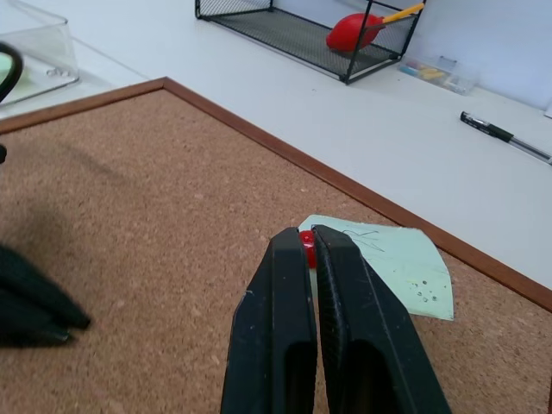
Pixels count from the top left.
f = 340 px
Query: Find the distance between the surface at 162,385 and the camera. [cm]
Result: Close to 13.7 centimetres.
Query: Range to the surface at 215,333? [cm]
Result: Around 15.7 centimetres.
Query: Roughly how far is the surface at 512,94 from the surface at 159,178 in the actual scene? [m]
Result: Just about 0.547 metres.
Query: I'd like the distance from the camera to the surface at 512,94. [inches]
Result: 20.1 inches.
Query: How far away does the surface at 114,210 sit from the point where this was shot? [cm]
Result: Close to 20.3 centimetres.
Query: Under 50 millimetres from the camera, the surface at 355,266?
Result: no
